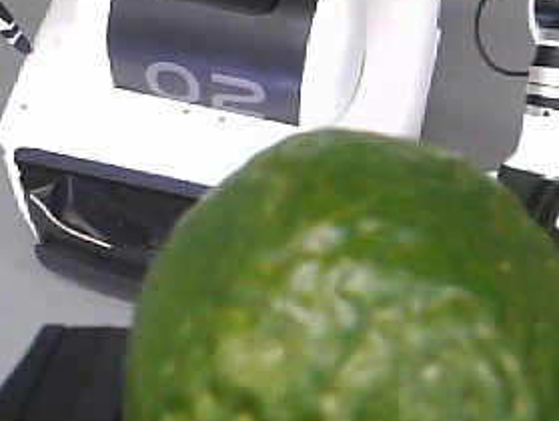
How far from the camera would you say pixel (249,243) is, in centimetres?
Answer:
9.6
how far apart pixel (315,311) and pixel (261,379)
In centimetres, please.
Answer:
0.8
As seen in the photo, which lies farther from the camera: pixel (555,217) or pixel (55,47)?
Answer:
pixel (55,47)
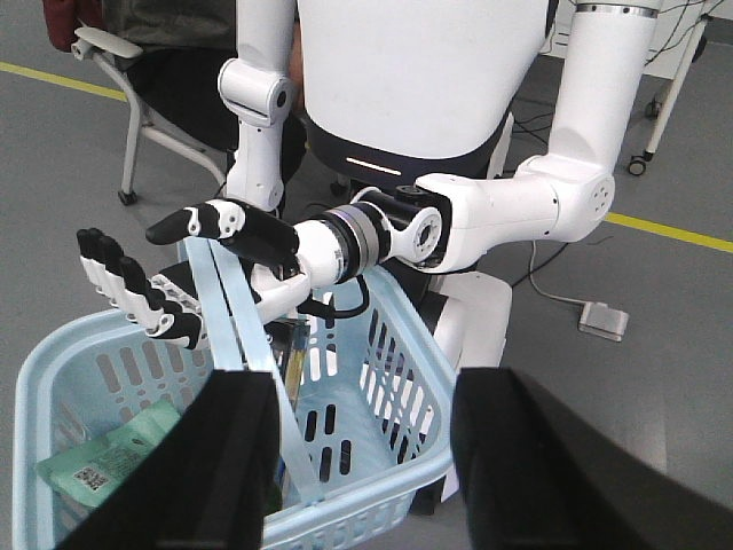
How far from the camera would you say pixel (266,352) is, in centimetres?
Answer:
32.9
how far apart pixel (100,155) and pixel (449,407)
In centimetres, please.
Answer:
205.7
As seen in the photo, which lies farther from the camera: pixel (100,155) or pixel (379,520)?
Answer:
pixel (100,155)
